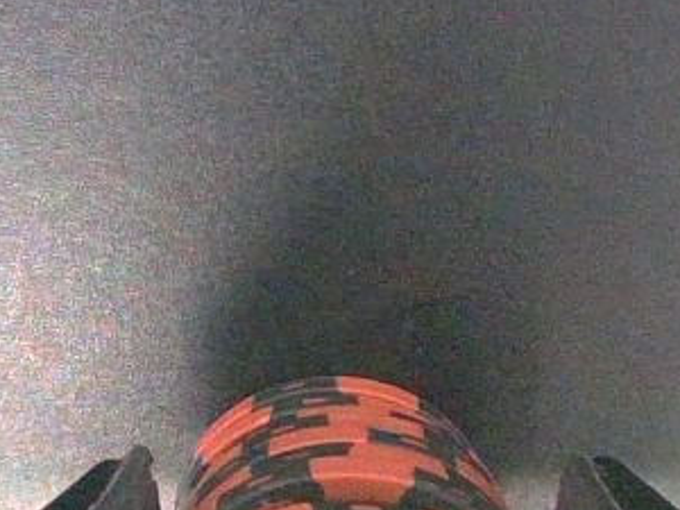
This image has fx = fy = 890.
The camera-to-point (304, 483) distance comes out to 9 cm.
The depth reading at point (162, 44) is 9 cm.
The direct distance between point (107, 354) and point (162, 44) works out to 4 cm.
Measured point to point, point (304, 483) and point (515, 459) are 4 cm apart.
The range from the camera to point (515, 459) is 11 cm.
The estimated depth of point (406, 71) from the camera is 10 cm.
